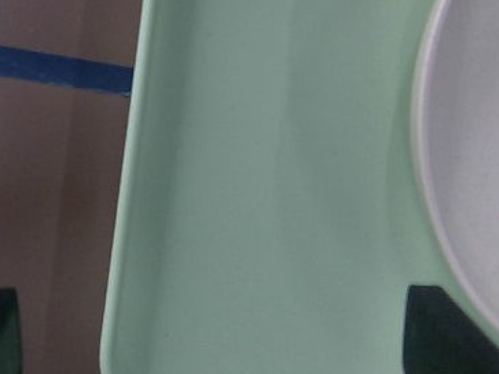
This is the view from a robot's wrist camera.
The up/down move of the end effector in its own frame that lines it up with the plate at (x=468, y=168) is 14 millimetres up.
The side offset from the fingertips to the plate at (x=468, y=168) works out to 102 millimetres right.
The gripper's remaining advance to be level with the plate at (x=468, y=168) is 91 millimetres.
